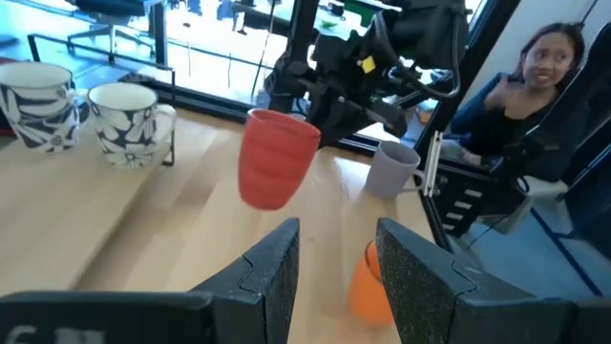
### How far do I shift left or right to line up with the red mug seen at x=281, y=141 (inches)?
About 1.6 inches left, I think.

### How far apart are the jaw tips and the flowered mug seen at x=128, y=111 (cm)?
Estimated at 39.8 centimeters.

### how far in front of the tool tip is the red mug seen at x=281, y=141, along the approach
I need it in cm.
22.1 centimeters from the fingertips.

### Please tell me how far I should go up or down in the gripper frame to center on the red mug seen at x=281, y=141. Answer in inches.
The gripper should go 0.9 inches down.

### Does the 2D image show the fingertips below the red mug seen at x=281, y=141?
Yes.

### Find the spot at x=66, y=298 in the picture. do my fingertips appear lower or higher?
The fingertips are higher in the picture.

